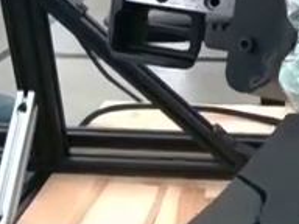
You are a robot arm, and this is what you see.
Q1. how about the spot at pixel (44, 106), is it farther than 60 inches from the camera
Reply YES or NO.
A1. NO

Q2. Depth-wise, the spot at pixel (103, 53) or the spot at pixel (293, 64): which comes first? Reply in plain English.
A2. Weighing the spot at pixel (103, 53) against the spot at pixel (293, 64) for camera distance, the nearer is the spot at pixel (293, 64).

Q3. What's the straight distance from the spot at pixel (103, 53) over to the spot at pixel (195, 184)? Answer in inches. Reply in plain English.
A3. The distance from the spot at pixel (103, 53) to the spot at pixel (195, 184) is 7.1 inches.

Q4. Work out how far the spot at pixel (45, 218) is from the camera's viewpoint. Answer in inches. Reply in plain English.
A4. The spot at pixel (45, 218) has a depth from the camera of 22.6 inches.

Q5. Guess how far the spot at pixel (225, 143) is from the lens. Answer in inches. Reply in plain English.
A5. Seen from the camera, the spot at pixel (225, 143) lies at a depth of 22.6 inches.

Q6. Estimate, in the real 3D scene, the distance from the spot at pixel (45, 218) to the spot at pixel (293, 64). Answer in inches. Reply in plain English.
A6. The distance of the spot at pixel (45, 218) from the spot at pixel (293, 64) is about 19.5 inches.

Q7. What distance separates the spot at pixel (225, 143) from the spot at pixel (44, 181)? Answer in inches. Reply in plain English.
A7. In the real scene, the spot at pixel (225, 143) and the spot at pixel (44, 181) are separated by 8.4 inches, point to point.

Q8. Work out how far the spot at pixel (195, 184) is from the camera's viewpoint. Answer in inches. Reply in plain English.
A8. The range from the camera to the spot at pixel (195, 184) is 23.4 inches.

